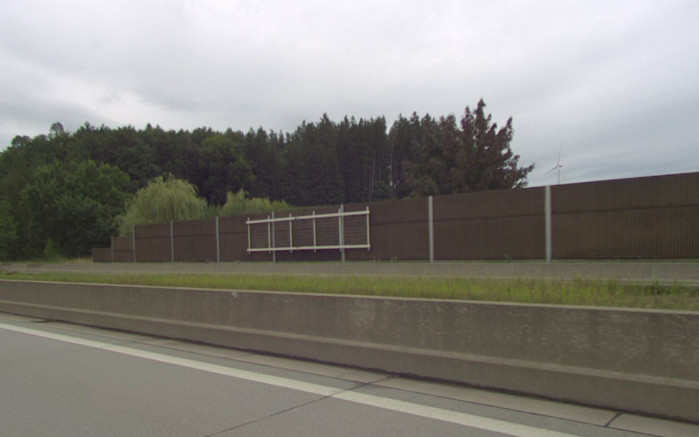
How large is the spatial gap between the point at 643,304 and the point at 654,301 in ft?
0.42

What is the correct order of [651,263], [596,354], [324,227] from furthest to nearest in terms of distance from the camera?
[324,227] > [651,263] > [596,354]

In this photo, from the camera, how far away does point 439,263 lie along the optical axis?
26459 millimetres

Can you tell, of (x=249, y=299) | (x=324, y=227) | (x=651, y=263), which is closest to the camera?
(x=249, y=299)

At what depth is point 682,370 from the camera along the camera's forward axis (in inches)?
198

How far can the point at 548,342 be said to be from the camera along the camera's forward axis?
5.76 meters

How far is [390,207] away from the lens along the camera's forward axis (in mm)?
30149

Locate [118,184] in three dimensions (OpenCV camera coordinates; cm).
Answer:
(-3141, -459, 6915)

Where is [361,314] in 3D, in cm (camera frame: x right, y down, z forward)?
(16, 129, 718)

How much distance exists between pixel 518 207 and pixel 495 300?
68.4ft

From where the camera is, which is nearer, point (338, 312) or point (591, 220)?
point (338, 312)

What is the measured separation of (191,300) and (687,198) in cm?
2080

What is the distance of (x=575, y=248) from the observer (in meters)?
24.4

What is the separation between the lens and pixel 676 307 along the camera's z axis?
517cm

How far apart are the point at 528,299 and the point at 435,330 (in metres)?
1.13

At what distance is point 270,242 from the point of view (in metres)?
35.8

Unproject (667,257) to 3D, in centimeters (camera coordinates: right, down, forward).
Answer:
(1289, 161, 2254)

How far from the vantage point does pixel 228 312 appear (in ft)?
28.8

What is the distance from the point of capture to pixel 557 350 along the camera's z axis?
18.4ft

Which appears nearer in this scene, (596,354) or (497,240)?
(596,354)

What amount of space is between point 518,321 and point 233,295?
4.78 metres

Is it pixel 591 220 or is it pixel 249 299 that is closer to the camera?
pixel 249 299

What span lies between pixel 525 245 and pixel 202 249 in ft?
80.9
